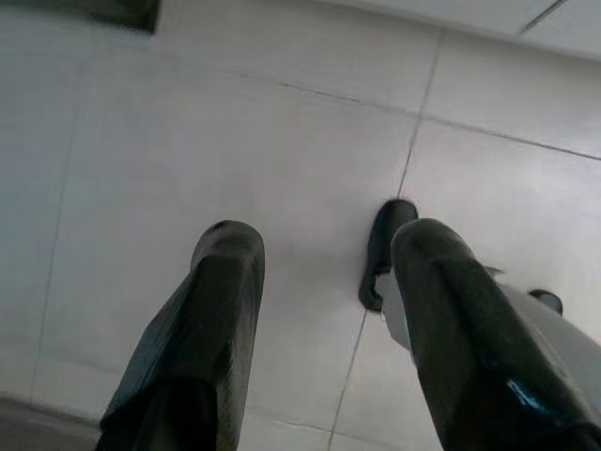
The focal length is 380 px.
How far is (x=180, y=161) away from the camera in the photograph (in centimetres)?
64.3

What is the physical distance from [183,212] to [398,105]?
0.397m

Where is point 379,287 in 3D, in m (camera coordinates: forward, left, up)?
(0.617, -0.123, -0.102)

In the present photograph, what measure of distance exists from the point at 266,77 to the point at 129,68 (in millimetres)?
230

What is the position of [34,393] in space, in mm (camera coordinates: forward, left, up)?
(730, 517, -323)

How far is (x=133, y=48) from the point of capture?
0.622 m

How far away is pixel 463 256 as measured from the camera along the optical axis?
78 millimetres

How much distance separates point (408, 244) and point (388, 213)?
0.533m

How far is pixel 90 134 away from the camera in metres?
0.645

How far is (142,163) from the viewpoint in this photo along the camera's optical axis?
25.54 inches

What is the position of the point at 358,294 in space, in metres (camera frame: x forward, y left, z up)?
(0.642, -0.091, -0.117)

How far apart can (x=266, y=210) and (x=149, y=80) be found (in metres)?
0.288

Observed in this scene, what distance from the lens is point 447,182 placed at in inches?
24.02

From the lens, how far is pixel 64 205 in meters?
0.673

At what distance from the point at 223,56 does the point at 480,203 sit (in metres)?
0.473

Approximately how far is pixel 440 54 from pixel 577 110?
0.748ft

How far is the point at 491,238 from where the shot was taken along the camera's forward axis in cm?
62.0

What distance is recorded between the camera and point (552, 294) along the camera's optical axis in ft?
2.061
